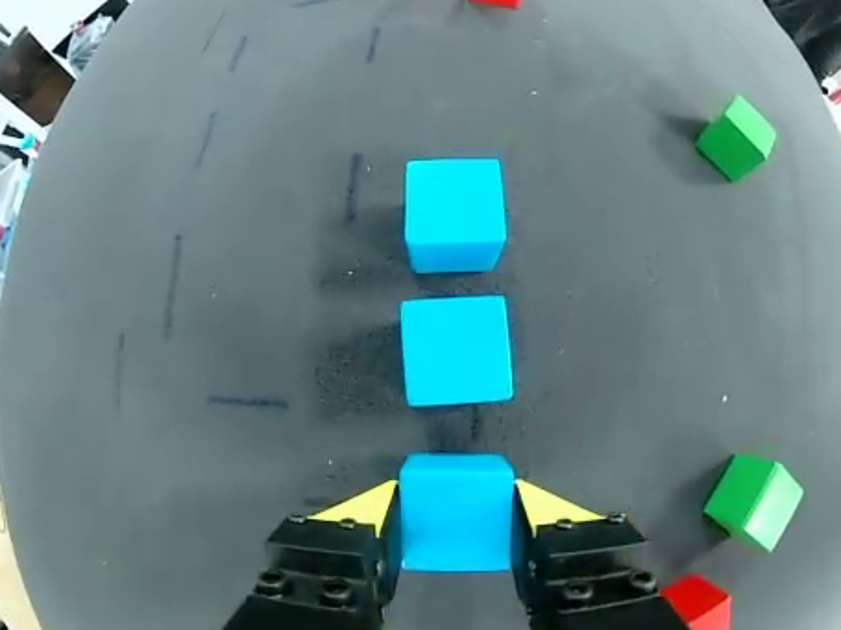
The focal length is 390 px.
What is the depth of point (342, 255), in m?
0.140
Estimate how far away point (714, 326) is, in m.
0.142
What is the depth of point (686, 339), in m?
0.141
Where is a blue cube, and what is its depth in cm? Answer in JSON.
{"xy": [457, 228], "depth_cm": 11.2}
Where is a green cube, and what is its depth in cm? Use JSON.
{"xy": [756, 496], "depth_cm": 10.8}
